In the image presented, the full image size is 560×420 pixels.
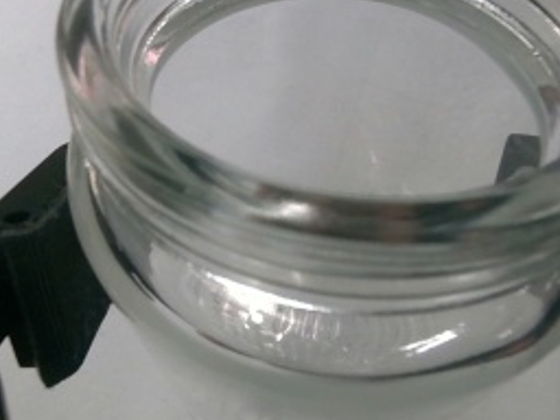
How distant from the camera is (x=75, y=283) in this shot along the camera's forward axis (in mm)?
83

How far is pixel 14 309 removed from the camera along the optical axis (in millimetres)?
77

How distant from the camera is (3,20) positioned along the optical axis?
1.035ft

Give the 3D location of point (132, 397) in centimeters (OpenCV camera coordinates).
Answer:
(-5.9, 7.5, 19.2)

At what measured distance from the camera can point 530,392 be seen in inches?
7.70

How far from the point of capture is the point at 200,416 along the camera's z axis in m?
0.187

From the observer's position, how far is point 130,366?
19.8 centimetres

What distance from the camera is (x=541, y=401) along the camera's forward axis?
194 mm

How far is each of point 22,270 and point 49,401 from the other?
145mm

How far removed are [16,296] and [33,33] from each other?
0.293 meters

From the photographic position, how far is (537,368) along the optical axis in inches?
7.91

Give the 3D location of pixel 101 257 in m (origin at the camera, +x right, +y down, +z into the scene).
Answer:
(-0.028, 0.007, 0.075)

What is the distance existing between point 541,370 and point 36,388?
0.210 meters

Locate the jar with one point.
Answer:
[351, 106]
